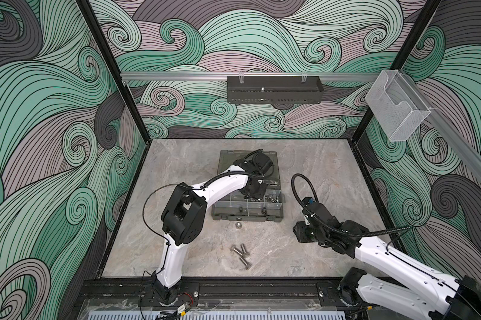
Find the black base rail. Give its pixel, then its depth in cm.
(95, 290), 76.9 cm
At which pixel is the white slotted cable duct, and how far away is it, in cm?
(189, 318), 71.3 cm
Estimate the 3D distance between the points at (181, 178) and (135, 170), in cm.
27.9
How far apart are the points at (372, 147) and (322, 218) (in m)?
0.72
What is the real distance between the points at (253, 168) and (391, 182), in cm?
72.3
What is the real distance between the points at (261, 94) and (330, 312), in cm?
83.3
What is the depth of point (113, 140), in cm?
95.8
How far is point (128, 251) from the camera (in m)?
0.85
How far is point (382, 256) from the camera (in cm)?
49.6
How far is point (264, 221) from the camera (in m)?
0.92
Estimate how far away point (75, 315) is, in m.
0.72
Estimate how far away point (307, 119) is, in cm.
118.8
